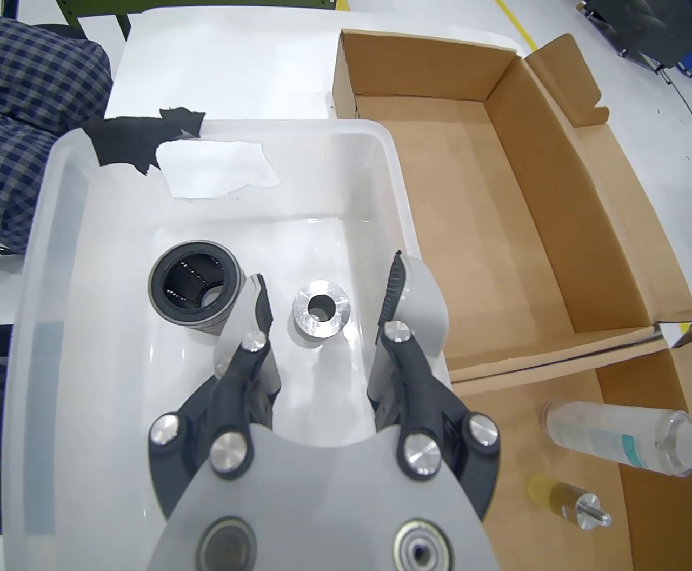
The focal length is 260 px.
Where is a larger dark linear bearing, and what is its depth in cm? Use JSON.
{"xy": [195, 282], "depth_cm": 18.5}
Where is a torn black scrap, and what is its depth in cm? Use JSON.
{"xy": [121, 139], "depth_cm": 14.4}
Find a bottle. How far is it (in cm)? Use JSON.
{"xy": [575, 504], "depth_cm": 15.8}
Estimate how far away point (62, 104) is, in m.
0.373
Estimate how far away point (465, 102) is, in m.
0.324
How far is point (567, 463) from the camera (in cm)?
20.4
